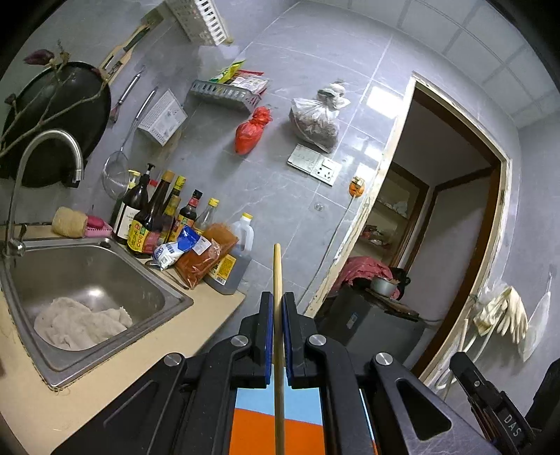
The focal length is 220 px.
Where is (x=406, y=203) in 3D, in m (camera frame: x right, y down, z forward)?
(1.332, -0.415, 1.897)

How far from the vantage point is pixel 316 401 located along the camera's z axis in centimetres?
32.1

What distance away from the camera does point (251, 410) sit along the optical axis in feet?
0.837

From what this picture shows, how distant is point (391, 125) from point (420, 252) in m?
1.389

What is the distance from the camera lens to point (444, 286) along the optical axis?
110.5cm

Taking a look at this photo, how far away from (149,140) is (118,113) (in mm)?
184

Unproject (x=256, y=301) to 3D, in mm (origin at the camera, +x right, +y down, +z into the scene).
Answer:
(-72, 198, 730)

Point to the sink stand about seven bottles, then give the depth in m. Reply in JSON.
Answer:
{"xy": [147, 217], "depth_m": 0.532}

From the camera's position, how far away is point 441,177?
1569 mm

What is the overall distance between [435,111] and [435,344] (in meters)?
1.197

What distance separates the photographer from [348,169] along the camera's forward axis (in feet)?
2.236

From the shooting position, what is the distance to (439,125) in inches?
43.04

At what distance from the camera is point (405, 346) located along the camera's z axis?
3.499ft

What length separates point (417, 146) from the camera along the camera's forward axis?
5.113 ft

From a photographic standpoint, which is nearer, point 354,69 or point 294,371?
point 294,371

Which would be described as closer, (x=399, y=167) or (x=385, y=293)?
(x=385, y=293)

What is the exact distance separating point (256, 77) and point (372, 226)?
177.5cm

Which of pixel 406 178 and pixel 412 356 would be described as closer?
pixel 412 356

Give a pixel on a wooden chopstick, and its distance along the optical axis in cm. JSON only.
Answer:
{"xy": [277, 280], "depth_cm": 13.0}
